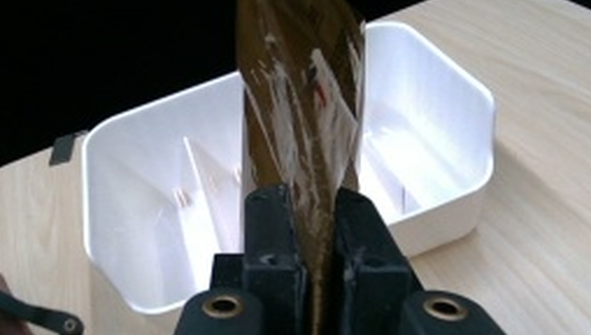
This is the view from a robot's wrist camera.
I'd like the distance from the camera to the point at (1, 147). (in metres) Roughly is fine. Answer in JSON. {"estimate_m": 1.08}
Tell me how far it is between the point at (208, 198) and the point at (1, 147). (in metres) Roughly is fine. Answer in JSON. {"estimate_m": 0.93}
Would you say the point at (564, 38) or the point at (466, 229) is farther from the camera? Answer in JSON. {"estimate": "point at (564, 38)"}
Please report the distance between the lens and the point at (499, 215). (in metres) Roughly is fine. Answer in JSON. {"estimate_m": 0.34}
